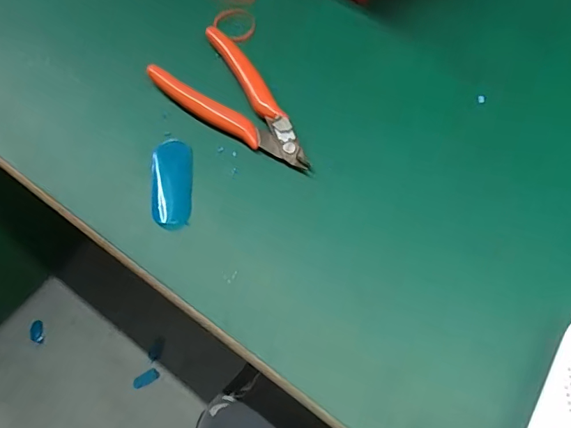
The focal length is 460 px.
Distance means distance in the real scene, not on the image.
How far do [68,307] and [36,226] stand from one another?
0.20 metres

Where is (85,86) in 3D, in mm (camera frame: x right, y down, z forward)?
(-171, -109, 395)

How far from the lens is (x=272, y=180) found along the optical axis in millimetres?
276

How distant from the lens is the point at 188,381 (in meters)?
1.04

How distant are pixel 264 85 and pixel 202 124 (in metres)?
0.05

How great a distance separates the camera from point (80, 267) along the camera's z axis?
40.87 inches

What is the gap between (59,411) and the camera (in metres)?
0.96

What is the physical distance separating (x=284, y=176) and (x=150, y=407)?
2.985 feet

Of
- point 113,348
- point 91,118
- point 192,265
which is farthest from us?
point 113,348

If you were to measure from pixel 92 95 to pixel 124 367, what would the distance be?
2.511 feet

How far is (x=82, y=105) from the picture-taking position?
1.256ft

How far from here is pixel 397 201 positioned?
28.3 centimetres

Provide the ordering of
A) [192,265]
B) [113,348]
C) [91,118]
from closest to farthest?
1. [192,265]
2. [91,118]
3. [113,348]

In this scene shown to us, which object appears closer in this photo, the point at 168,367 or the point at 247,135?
the point at 247,135

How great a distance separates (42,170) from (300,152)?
164 millimetres

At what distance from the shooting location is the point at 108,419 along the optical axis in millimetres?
989

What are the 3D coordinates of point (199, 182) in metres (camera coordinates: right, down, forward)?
(-0.053, -0.019, 0.282)

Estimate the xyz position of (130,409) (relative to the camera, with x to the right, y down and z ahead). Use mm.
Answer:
(-337, 424, 1004)

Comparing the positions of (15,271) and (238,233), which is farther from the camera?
(15,271)

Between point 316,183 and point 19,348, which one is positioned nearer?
point 316,183

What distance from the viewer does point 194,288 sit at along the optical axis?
0.838ft

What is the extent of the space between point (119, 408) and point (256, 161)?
2.992 feet

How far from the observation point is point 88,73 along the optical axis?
1.306 feet
